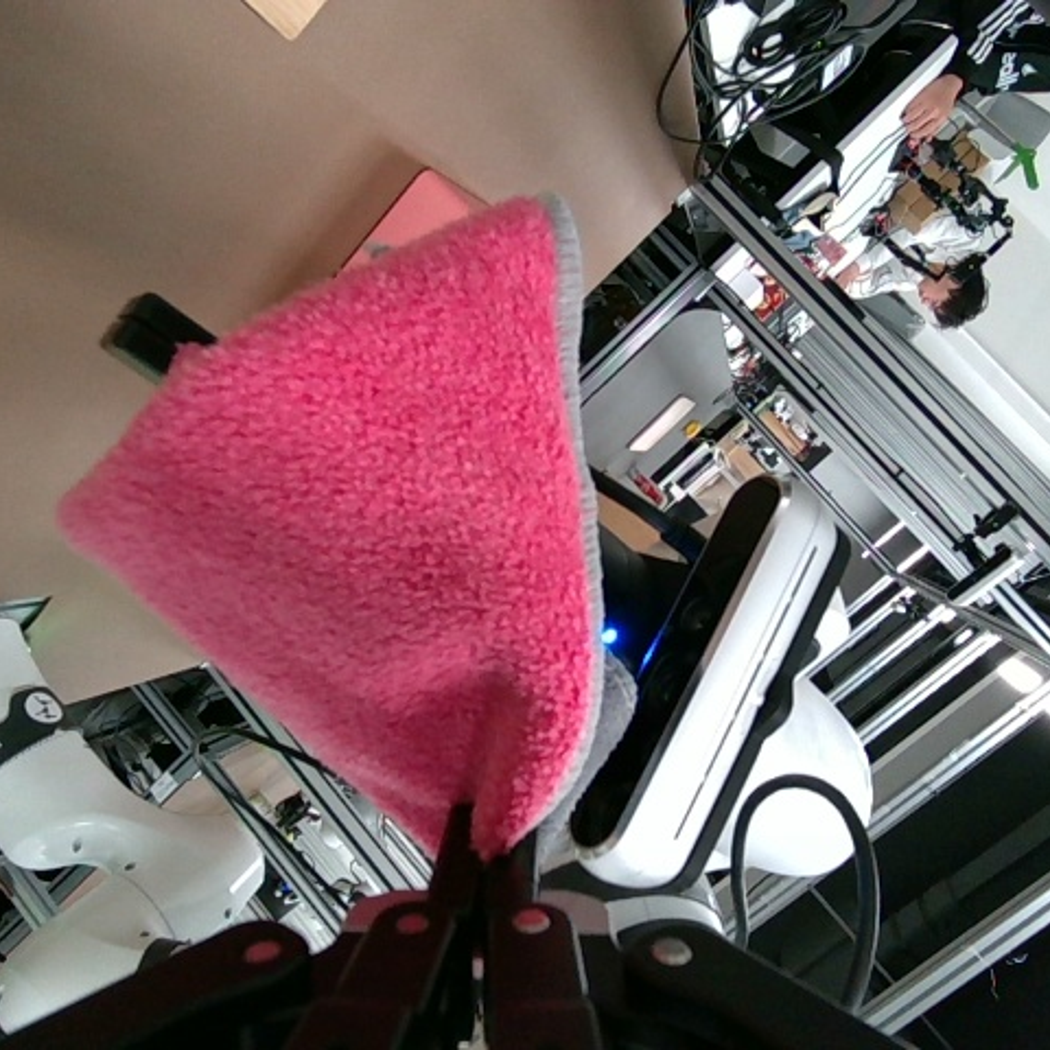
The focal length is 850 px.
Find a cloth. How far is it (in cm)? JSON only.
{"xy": [346, 497], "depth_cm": 14.4}
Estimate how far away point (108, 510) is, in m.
0.15
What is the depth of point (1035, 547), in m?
1.23
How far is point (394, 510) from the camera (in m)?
0.14
